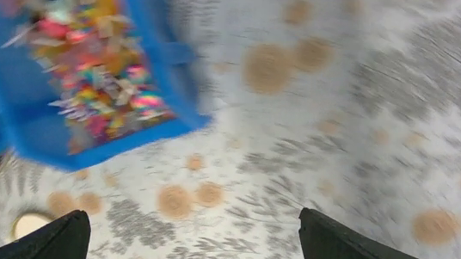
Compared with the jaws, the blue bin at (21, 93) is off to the left.
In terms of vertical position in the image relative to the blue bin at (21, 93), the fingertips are further down.
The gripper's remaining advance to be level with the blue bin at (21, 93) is 179 millimetres.
